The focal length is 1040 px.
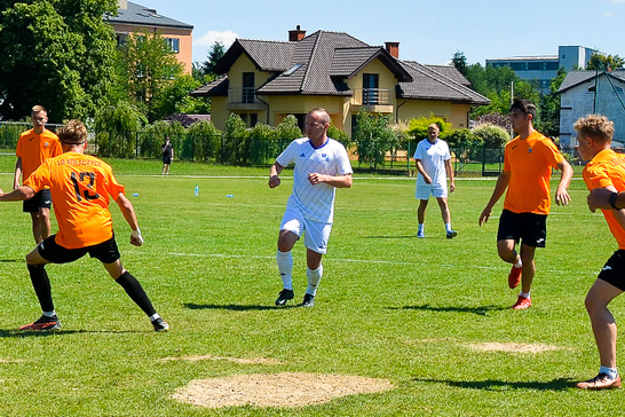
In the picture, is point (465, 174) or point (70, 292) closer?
point (70, 292)

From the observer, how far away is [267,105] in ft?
245

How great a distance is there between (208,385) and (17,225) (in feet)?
46.1

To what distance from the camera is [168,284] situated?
12.4m

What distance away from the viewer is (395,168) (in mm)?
59335

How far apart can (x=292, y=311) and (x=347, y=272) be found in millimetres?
3183

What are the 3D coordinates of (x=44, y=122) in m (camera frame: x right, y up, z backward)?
(-3.74, 1.21, -14.76)

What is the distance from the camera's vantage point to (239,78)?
76687 mm

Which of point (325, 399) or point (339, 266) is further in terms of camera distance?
point (339, 266)

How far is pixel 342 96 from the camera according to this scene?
238 ft

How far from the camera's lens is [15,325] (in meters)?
9.60

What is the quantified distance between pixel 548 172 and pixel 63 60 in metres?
54.8

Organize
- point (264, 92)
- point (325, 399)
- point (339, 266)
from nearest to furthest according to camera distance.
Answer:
point (325, 399) → point (339, 266) → point (264, 92)

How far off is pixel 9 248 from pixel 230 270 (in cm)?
421

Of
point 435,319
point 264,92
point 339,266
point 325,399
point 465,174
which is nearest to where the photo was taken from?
point 325,399

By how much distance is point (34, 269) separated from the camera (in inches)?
371

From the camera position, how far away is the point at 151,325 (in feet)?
31.5

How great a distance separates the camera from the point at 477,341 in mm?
8919

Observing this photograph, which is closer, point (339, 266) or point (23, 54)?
point (339, 266)

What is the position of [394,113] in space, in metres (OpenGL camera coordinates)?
(6.00, 6.92, -75.82)

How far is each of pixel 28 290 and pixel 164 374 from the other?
4.76m

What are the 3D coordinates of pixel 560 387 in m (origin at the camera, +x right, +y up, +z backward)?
(1.72, -1.24, -7.09)

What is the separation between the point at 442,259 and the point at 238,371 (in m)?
8.22
